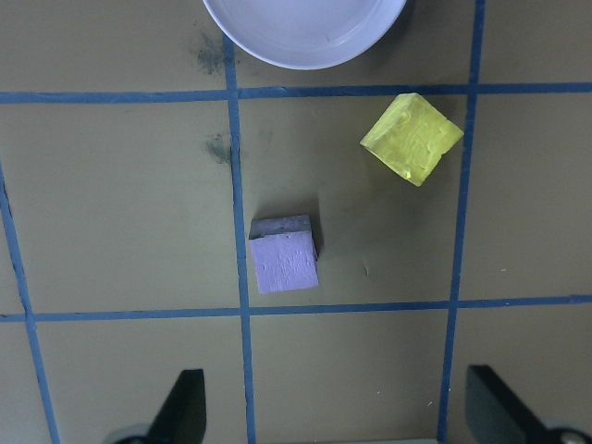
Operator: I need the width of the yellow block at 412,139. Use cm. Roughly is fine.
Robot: I'd estimate 7 centimeters.
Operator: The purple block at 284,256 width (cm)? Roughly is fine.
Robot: Looks like 6 centimeters.
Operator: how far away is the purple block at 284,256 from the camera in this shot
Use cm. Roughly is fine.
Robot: It's roughly 41 centimeters from the lens.
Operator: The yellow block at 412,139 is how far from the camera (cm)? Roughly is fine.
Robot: The camera is 38 centimeters from the yellow block at 412,139.
